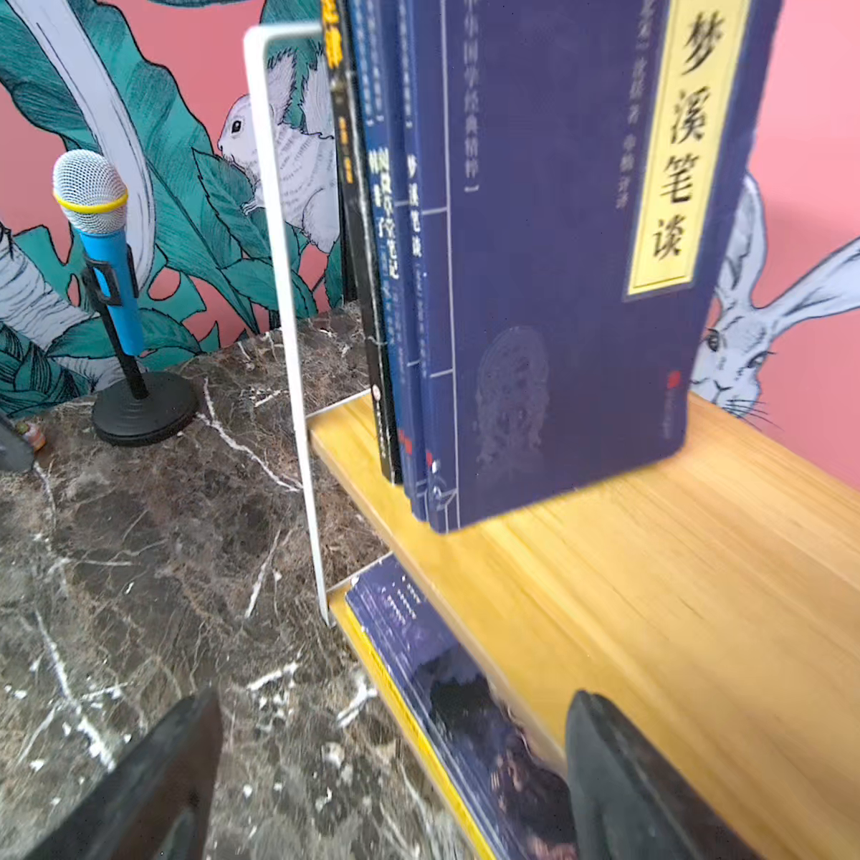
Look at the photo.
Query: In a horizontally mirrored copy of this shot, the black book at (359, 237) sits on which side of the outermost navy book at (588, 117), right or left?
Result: right
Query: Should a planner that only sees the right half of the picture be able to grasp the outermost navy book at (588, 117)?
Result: yes
